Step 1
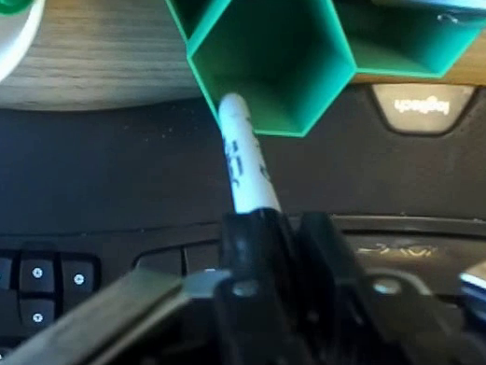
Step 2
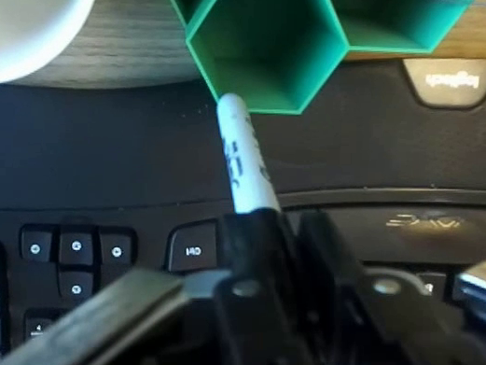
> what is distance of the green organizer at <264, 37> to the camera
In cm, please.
31.8 centimeters
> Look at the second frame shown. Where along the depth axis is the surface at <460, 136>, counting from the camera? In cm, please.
34.3 centimeters
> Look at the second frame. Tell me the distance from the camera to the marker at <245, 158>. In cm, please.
19.1 centimeters
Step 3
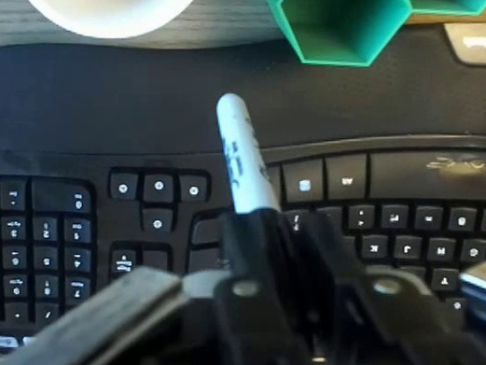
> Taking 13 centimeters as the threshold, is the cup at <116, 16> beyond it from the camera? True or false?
true
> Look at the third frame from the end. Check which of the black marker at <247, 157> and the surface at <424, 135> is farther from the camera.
the surface at <424, 135>
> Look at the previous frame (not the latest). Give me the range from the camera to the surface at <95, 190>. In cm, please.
33.6 centimeters
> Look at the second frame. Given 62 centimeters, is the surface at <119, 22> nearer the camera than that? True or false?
true
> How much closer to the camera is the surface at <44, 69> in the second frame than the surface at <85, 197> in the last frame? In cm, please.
5.5 centimeters
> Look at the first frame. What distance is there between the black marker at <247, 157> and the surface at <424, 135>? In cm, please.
16.1 centimeters
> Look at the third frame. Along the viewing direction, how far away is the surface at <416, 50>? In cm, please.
39.6 centimeters
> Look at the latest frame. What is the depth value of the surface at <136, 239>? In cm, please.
40.9 centimeters
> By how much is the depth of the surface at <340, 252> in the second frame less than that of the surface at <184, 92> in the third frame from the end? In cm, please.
18.7 centimeters
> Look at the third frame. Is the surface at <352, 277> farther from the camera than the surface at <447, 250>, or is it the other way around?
the surface at <447, 250>
